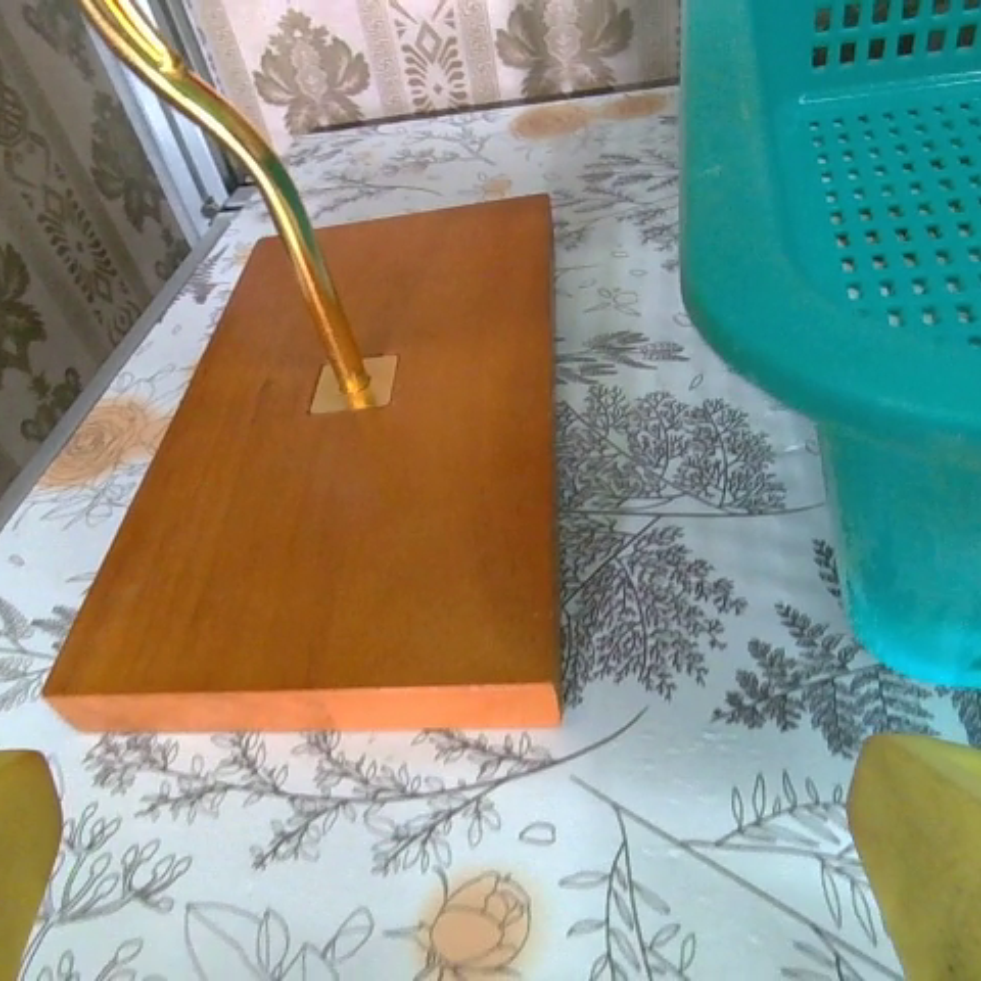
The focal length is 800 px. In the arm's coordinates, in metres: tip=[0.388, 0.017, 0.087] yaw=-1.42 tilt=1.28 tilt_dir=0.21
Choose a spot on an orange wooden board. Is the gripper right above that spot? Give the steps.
Orange wooden board: pixel (338, 511)
Going straight down, the gripper lands at: (528, 969)
Error right in the picture ≈ -0.037 m
Error up in the picture ≈ 0.102 m
Picture right, in the arm's axes = (cos(yaw), sin(yaw)) = (cos(-1.42), sin(-1.42)) = (0.150, -0.989)
Picture up, in the arm's axes = (-sin(yaw), cos(yaw)) = (0.989, 0.150)
Move = error right · picture right + error up · picture up = -0.037 · (0.150, -0.989) + 0.102 · (0.989, 0.150) = (0.095, 0.052) m
New position = tip + move = (0.388, 0.017) + (0.095, 0.052) = (0.483, 0.069) m
Length of the move = √(0.095² + 0.052²) = 0.108 m
Lined up (within 0.02 m)? 0.108 ≥ 0.02, so no
